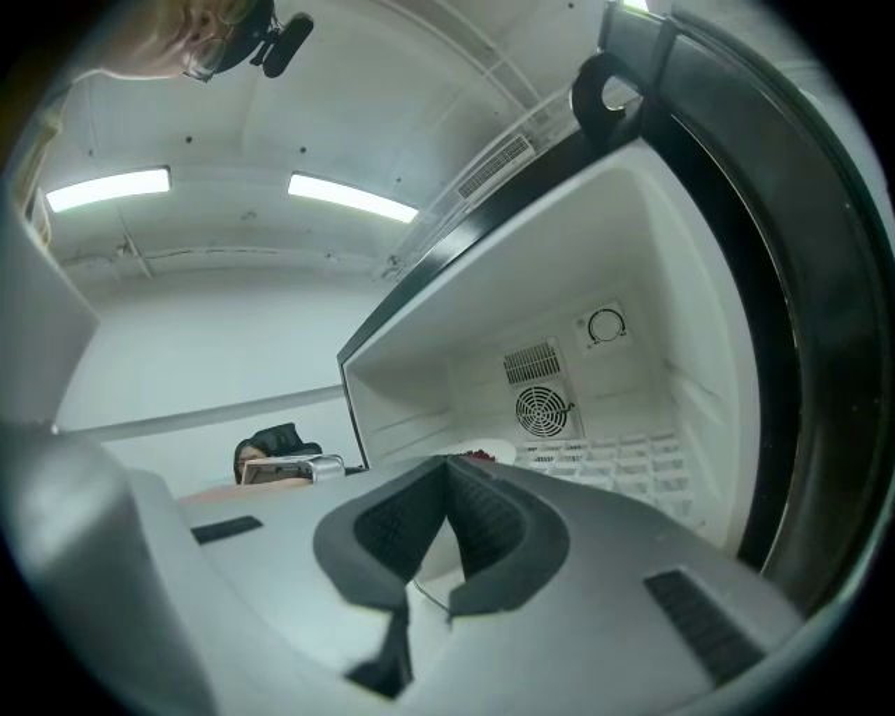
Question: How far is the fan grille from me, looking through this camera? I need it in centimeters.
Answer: Approx. 27.7cm.

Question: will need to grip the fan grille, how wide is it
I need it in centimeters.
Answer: Approx. 7.8cm.

